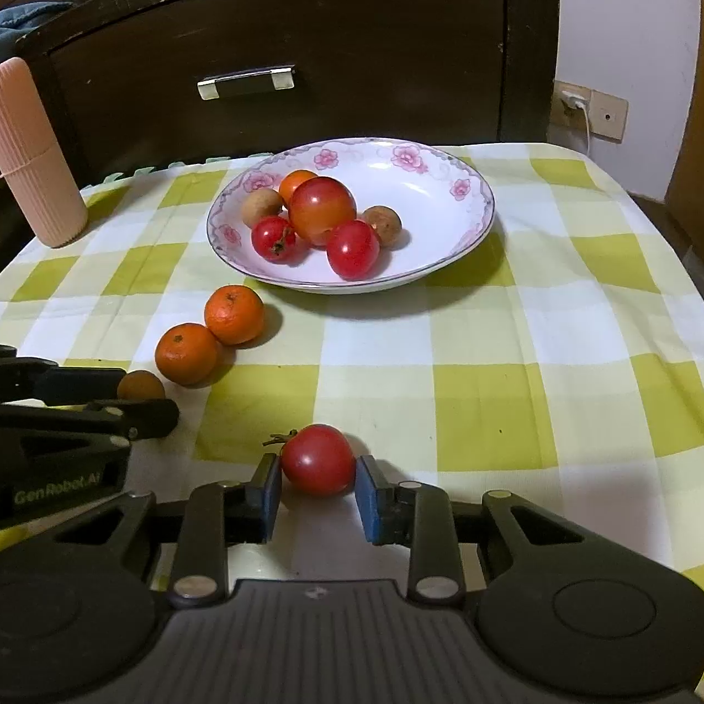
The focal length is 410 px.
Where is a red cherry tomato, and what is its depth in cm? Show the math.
Position in the image: (318, 459)
Opposite edges: (302, 429), (335, 496)
Size in the image = √((335 - 302)² + (496 - 429)²) = 75 px
True size ≈ 2.7 cm
Depth = focal length · true size / size in the image = 410 · 2.7 / 75 = 14.8 cm
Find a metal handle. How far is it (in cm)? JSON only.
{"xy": [246, 81], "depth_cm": 29.5}
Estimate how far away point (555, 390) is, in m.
0.178
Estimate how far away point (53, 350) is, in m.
0.243
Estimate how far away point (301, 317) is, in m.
0.231
